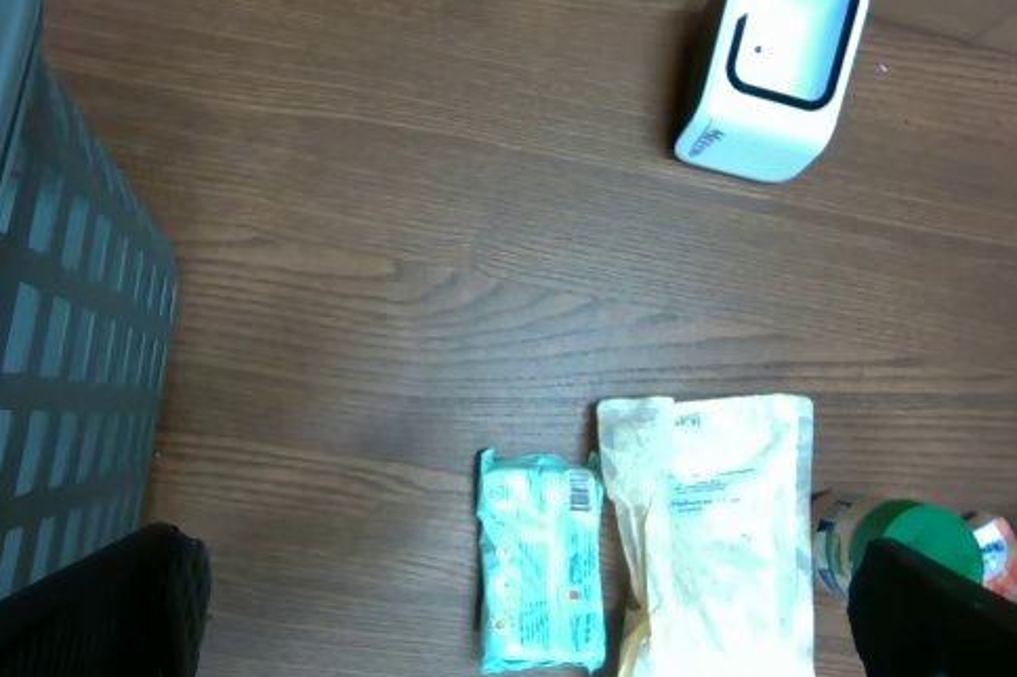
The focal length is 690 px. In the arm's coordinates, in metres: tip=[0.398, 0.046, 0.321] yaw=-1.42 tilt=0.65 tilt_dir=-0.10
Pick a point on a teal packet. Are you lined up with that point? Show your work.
Teal packet: pixel (543, 493)
Where the gripper would land, going straight down: (420, 469)
Offset right in the image: about 0.071 m
Offset up in the image: about -0.013 m
Image right, in the arm's axes = (cos(yaw), sin(yaw)) = (cos(-1.42), sin(-1.42)) = (0.150, -0.989)
Image up, in the arm's axes = (-sin(yaw), cos(yaw)) = (0.989, 0.150)
Move = offset right * image right + offset up * image up = 0.071 * (0.150, -0.989) + (-0.013) * (0.989, 0.150) = (-0.002, -0.072) m
Goal = tip + move = (0.398, 0.046) + (-0.002, -0.072) = (0.396, -0.026) m
Distance to move = sqrt((-0.002)^2 + (-0.072)^2) = 0.072 m
Lined up (within 0.02 m)? 0.072 >= 0.02, so no
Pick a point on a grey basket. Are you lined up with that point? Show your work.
Grey basket: pixel (13, 263)
Where the gripper would land, going straight down: (420, 469)
Offset right in the image: about -0.121 m
Offset up in the image: about 0.062 m
Image right, in the arm's axes = (cos(yaw), sin(yaw)) = (cos(-1.42), sin(-1.42)) = (0.150, -0.989)
Image up, in the arm's axes = (-sin(yaw), cos(yaw)) = (0.989, 0.150)
Move = offset right * image right + offset up * image up = -0.121 * (0.150, -0.989) + 0.062 * (0.989, 0.150) = (0.043, 0.129) m
Goal = tip + move = (0.398, 0.046) + (0.043, 0.129) = (0.441, 0.175) m
Distance to move = sqrt(0.043^2 + 0.129^2) = 0.136 m
Lined up (within 0.02 m)? 0.136 >= 0.02, so no
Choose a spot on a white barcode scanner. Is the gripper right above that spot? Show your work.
White barcode scanner: pixel (784, 15)
Where the gripper would land, going straight down: (420, 469)
Offset right in the image: about 0.206 m
Offset up in the image: about 0.274 m
Image right, in the arm's axes = (cos(yaw), sin(yaw)) = (cos(-1.42), sin(-1.42)) = (0.150, -0.989)
Image up, in the arm's axes = (-sin(yaw), cos(yaw)) = (0.989, 0.150)
Move = offset right * image right + offset up * image up = 0.206 * (0.150, -0.989) + 0.274 * (0.989, 0.150) = (0.302, -0.163) m
Goal = tip + move = (0.398, 0.046) + (0.302, -0.163) = (0.700, -0.117) m
Distance to move = sqrt(0.302^2 + (-0.163)^2) = 0.343 m
Lined up (within 0.02 m)? 0.343 >= 0.02, so no
